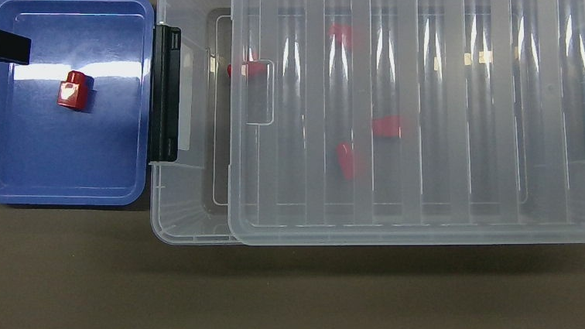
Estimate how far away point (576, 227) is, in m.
0.66
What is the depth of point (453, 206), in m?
0.66
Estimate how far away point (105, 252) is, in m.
0.83
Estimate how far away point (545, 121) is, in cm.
67.5
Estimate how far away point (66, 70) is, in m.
0.85
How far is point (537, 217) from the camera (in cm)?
65.9
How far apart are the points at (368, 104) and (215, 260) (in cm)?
36.7
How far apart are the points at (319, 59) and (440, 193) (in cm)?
23.0
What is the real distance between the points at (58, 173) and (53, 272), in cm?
15.1
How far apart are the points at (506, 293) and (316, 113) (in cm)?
42.7
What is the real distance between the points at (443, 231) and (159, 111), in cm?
39.2
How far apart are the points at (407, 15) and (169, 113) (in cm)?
33.4
